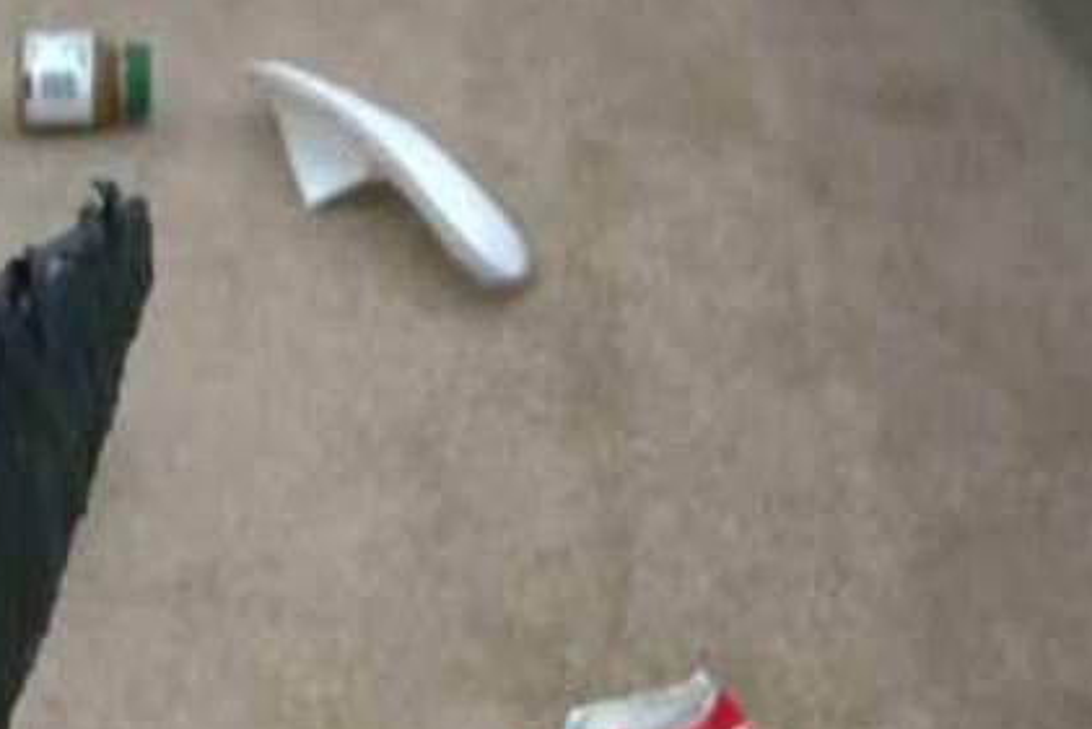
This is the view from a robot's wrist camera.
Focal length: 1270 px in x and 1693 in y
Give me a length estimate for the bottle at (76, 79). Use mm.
92 millimetres
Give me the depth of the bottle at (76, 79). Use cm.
90 centimetres
